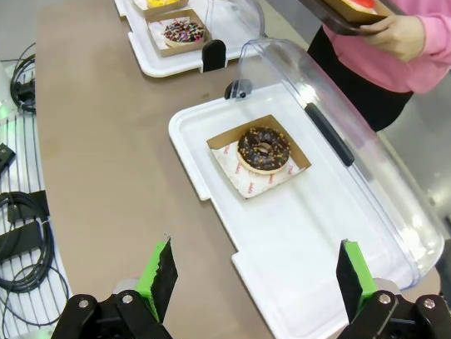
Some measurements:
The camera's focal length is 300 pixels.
Grasp planning: width of the chocolate donut at (263, 149)?
(1) 9.1 cm
(2) 6.0 cm
1

